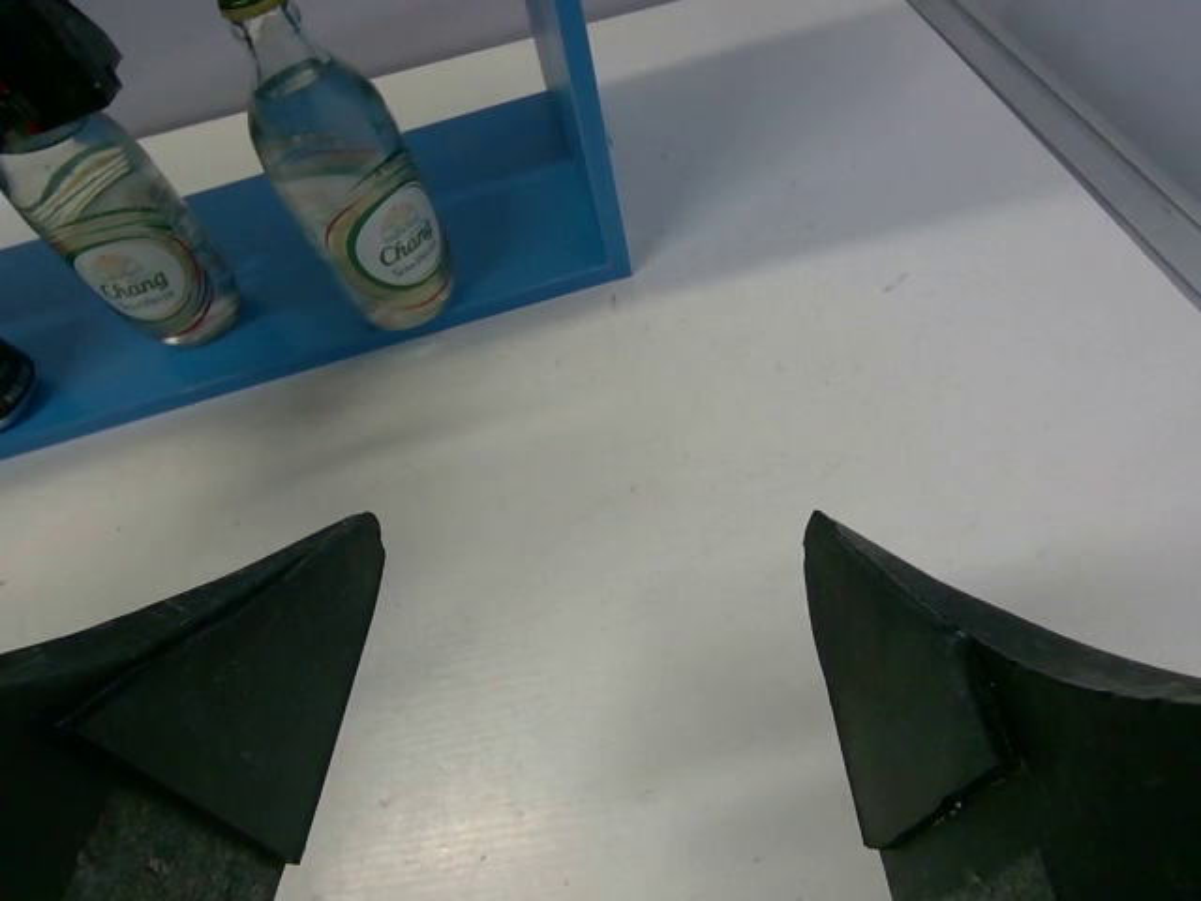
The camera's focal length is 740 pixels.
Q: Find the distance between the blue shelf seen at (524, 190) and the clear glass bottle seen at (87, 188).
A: The distance is about 0.230 m.
